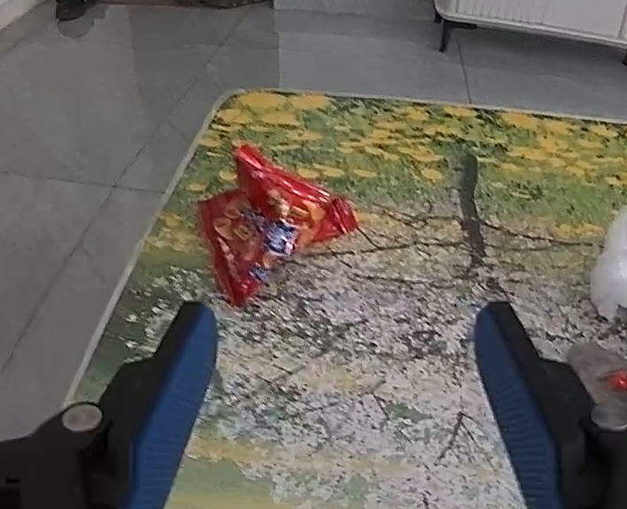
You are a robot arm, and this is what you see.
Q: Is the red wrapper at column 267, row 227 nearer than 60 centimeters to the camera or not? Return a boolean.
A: True
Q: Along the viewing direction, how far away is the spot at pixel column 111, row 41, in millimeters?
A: Approximately 1753 millimeters.
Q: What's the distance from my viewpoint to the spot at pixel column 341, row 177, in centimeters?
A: Approximately 38.5 centimeters.
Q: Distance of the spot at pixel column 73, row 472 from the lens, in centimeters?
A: Approximately 6.8 centimeters.
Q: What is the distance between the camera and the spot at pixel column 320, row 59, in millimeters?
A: Approximately 1604 millimeters.
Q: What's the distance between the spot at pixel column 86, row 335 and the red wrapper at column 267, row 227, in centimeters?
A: Approximately 69.9 centimeters.
